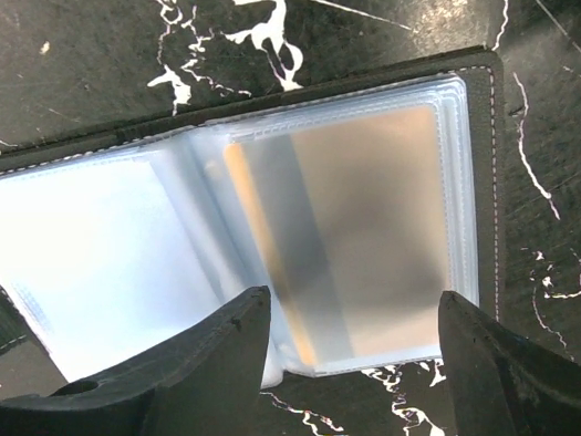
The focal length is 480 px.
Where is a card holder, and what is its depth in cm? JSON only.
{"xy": [320, 195], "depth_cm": 14.1}
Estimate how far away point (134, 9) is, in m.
0.109
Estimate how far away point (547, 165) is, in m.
0.147
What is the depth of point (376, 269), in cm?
15.9
